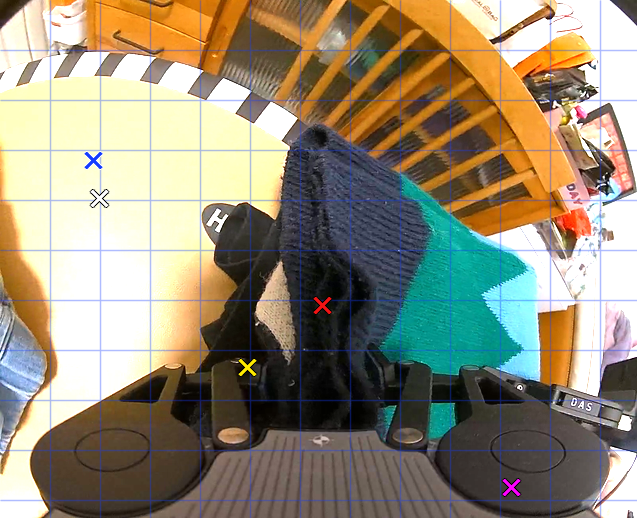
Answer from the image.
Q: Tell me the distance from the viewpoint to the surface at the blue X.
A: About 13.3 cm.
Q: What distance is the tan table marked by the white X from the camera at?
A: Maybe 13.4 cm.
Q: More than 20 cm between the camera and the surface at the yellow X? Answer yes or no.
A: No.
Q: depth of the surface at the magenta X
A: I'd say 3.9 cm.
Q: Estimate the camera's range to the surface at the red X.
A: That's 10.8 cm.
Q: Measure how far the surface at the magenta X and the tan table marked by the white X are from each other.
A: They're about 20.5 cm apart.
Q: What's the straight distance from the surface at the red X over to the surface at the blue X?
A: It's about 15.8 cm.
